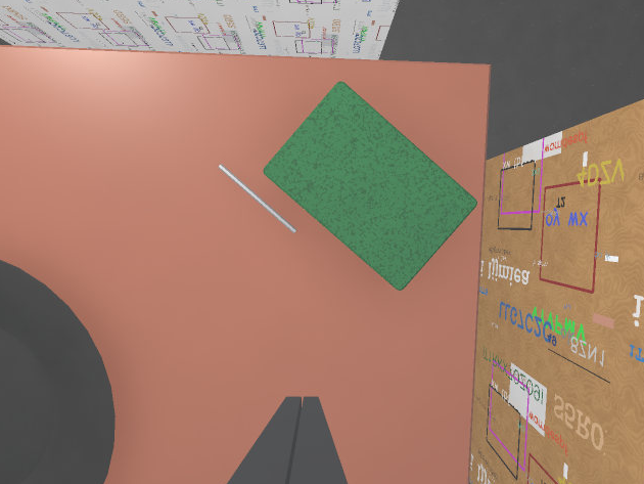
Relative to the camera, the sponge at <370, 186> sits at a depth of 9 inches.
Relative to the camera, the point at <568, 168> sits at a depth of 18 inches.
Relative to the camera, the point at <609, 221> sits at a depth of 15 inches.
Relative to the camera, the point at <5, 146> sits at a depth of 10 inches.
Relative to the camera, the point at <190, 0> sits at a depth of 28 inches.
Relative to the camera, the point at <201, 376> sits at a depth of 11 inches.
